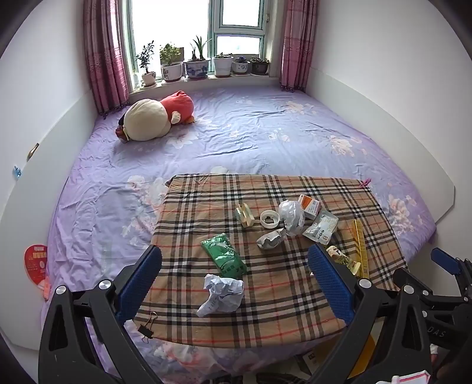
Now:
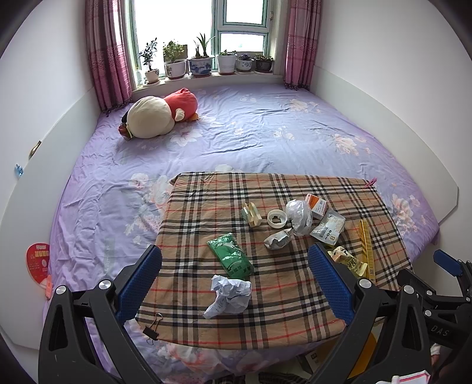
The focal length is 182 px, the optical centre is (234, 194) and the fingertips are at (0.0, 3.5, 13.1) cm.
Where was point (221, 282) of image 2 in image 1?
[213, 281]
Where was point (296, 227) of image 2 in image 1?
[289, 227]
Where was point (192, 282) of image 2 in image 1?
[186, 281]
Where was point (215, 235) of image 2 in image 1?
[208, 236]
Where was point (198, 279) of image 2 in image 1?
[192, 278]
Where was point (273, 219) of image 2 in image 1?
[266, 219]
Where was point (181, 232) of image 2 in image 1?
[176, 232]
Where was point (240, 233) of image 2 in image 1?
[233, 234]
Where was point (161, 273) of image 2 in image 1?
[159, 273]
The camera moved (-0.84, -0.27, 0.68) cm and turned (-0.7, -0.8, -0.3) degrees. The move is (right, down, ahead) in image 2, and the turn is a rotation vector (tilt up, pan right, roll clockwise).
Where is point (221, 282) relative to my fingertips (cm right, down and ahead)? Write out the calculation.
In image 1: (213, 281)
Lens distortion: small
Corrected for the turn = (213, 281) rotated by (0.7, 0.8, 0.3) degrees = (215, 278)
Shift in x = 215 − 221 = -6 px, too small to triangulate
Depth ≈ 22.6 cm
Right of the camera ≈ -1.9 cm
Down from the camera ≈ 12.0 cm
Offset = (right, down, depth) − fingertips = (-1.9, 12.0, 22.6) − (0.0, 3.5, 13.1) = (-1.9, 8.5, 9.5) cm
If I closed now, would that point be between the fingertips? no
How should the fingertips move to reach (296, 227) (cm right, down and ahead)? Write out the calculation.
In image 1: (289, 227)
Lens distortion: small
Corrected for the turn = (289, 227) rotated by (0.7, 0.8, 0.3) degrees = (291, 225)
Shift in x = 291 − 296 = -5 px, too small to triangulate
Depth ≈ 31.4 cm
Right of the camera ≈ 11.3 cm
Down from the camera ≈ 6.0 cm
Offset = (right, down, depth) − fingertips = (11.3, 6.0, 31.4) − (0.0, 3.5, 13.1) = (11.3, 2.5, 18.3) cm
If I closed now, would that point be between the fingertips? no
